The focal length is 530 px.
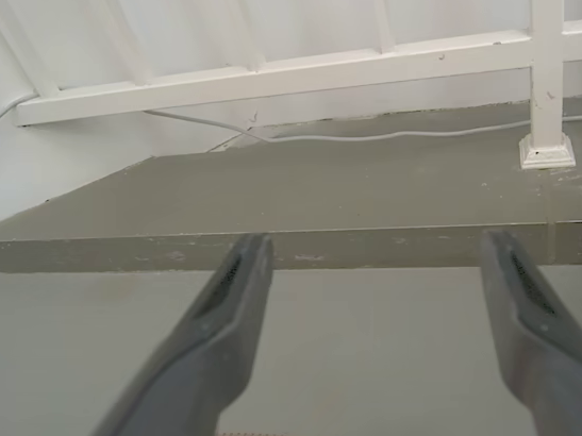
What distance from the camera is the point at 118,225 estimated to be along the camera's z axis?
0.885m

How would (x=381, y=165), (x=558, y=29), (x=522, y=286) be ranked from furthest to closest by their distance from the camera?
(x=381, y=165)
(x=558, y=29)
(x=522, y=286)

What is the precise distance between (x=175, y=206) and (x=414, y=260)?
16.19 inches

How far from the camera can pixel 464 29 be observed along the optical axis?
85.7 cm

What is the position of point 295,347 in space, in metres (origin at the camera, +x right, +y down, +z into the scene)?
(0.006, 0.164, 0.665)

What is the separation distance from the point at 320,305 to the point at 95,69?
597 mm

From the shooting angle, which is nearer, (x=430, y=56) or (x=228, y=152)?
(x=430, y=56)

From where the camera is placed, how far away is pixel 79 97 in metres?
0.876

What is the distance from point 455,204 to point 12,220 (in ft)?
2.635

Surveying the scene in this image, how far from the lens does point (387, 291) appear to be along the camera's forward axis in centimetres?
68.7

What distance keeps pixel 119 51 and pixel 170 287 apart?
365mm

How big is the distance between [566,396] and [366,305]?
62.5cm

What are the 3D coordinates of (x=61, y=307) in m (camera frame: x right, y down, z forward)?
(-0.365, 0.144, 0.879)

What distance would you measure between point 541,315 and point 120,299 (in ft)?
2.743

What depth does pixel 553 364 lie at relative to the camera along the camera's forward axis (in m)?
0.070

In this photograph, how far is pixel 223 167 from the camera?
0.955 metres

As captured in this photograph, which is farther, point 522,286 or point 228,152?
point 228,152

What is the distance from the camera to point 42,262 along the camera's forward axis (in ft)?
3.145

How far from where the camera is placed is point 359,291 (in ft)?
2.307

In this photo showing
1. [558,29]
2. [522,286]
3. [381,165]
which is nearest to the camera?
[522,286]

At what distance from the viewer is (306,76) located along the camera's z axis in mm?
724

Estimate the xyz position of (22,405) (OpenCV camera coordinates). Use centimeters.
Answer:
(-35.4, 25.0, 73.4)
